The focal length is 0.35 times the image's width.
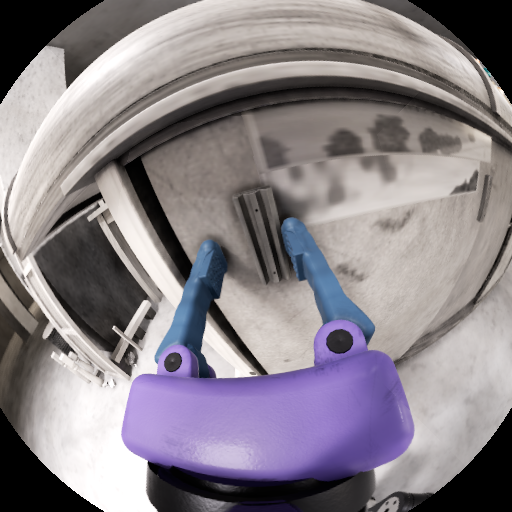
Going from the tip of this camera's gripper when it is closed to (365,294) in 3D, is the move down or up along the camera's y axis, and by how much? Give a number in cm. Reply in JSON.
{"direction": "down", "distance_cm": 5.5}

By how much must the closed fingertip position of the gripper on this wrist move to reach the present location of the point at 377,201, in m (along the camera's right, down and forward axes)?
(0.105, -0.038, -0.014)

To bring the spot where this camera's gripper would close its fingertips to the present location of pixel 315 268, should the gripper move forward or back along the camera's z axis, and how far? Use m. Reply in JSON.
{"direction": "back", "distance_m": 0.050}

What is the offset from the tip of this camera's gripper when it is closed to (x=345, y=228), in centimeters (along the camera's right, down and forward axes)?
(7.8, -1.6, 0.1)

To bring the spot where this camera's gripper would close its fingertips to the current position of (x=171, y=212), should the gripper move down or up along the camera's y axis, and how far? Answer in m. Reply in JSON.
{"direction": "up", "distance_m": 0.025}

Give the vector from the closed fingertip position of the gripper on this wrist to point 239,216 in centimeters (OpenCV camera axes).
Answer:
(-0.9, -1.9, -1.7)

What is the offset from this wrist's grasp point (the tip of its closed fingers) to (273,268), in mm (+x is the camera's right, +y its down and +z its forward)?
(16, 17, 7)

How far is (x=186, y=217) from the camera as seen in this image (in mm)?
126

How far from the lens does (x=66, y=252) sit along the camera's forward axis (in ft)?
2.149

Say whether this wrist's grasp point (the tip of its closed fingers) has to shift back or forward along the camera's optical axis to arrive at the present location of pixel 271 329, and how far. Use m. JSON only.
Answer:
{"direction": "forward", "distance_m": 0.080}

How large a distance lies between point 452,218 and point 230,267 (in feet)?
0.944

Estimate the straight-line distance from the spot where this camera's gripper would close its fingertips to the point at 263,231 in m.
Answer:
0.017

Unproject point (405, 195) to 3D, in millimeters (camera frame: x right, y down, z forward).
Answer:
(137, -55, 117)

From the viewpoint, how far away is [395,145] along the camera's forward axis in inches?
3.64

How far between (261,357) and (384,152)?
0.317 metres

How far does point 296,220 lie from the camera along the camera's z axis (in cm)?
11.8

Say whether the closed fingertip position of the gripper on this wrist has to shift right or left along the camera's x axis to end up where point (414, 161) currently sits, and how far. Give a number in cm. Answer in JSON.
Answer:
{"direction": "right", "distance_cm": 14.2}

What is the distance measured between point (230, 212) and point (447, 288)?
1.472 feet

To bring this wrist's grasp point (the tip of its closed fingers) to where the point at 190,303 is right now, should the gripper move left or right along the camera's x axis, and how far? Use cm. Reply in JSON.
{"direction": "left", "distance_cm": 3.3}

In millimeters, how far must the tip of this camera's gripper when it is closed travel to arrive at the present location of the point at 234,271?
34
